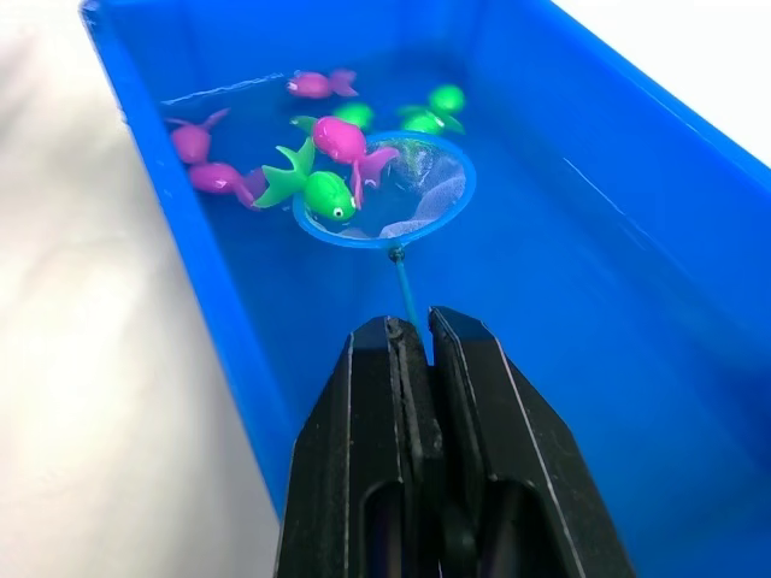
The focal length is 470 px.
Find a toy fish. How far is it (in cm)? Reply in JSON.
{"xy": [327, 193], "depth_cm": 18.1}
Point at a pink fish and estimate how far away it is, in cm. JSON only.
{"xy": [340, 137], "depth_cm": 19.1}
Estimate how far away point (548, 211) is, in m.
0.211
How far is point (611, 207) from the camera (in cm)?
20.2
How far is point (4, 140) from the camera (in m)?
0.236
